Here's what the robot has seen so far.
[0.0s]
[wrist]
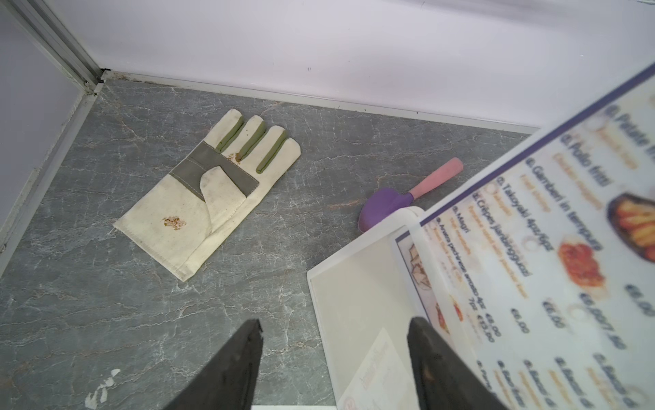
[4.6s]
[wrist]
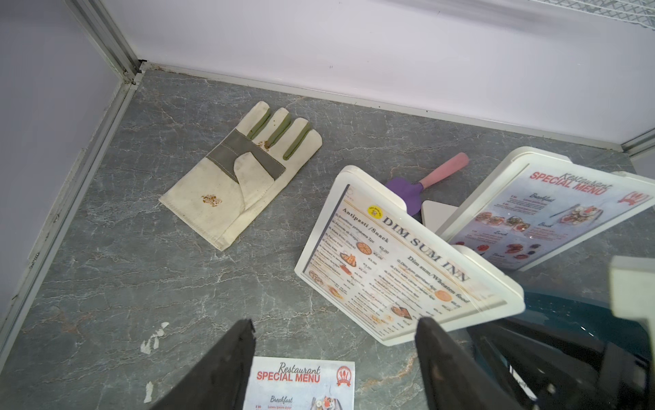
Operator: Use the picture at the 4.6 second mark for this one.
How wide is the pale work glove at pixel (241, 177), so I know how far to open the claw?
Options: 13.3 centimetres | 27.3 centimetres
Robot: 13.3 centimetres
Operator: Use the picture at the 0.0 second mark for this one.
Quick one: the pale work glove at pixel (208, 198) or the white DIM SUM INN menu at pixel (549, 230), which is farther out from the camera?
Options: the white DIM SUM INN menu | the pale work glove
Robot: the pale work glove
